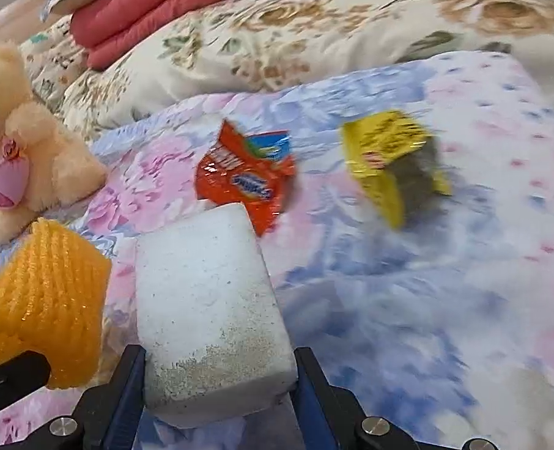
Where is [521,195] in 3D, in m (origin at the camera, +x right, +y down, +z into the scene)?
(0.131, -0.018, 0.170)

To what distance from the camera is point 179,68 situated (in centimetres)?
58.3

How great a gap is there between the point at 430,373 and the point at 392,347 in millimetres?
20

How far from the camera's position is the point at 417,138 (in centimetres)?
16.3

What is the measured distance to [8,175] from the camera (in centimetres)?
31.3

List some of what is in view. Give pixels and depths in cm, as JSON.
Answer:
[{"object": "red wrapper", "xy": [246, 178], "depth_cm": 22.7}, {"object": "white foam block", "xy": [213, 304], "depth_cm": 11.6}, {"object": "yellow wrapper", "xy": [392, 158], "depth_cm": 16.4}]

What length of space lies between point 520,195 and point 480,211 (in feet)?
0.091

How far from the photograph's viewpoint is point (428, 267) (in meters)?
0.159

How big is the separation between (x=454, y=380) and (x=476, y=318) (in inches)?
1.09

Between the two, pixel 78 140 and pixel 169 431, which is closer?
pixel 169 431

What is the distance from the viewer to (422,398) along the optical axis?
0.403 feet

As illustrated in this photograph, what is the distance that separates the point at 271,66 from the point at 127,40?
540 millimetres

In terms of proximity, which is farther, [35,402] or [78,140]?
[78,140]

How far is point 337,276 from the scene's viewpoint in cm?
17.9

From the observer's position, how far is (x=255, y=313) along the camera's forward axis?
11.1 cm

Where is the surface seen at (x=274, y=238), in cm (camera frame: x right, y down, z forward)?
(-0.1, 0.7, 21.2)

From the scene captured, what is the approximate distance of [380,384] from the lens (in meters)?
0.132
